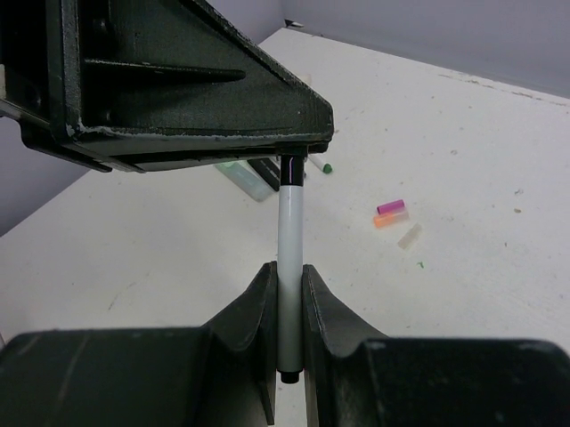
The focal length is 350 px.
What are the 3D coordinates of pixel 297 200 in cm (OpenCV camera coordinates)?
(0.2, -0.7, 12.7)

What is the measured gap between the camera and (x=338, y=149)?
0.489m

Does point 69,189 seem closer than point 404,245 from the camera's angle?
No

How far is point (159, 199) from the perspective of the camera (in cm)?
50.6

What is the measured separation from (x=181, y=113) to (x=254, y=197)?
35.3 centimetres

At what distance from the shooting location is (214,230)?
450 mm

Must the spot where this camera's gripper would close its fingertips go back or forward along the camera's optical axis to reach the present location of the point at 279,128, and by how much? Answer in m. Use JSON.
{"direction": "back", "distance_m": 0.034}

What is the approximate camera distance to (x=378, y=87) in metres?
0.553

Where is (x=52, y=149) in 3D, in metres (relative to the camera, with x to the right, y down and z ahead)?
(-0.077, -0.022, 0.112)

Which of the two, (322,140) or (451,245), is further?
(451,245)

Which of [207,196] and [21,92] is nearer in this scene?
[21,92]

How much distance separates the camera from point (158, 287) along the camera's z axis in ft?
1.370

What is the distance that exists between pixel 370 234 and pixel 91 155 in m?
0.328

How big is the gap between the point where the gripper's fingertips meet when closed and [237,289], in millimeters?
260

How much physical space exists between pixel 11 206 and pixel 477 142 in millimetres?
710

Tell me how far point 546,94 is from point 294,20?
0.522 meters

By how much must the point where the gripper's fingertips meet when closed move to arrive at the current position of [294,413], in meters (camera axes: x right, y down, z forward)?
(0.003, 0.155, 0.160)

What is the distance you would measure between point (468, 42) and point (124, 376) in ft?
2.139

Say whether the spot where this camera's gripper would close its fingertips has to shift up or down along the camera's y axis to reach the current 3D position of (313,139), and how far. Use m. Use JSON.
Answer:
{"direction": "up", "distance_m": 0.045}

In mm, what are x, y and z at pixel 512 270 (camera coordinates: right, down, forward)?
(217, 51, 342)

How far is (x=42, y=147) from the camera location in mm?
108

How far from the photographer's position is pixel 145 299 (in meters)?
0.412

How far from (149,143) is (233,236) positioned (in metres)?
0.333

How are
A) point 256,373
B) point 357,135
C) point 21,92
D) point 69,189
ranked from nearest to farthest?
point 256,373 < point 21,92 < point 357,135 < point 69,189

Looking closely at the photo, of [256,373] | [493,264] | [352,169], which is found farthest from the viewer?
[352,169]

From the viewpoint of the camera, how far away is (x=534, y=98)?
471 millimetres

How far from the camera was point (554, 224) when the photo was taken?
14.20 inches
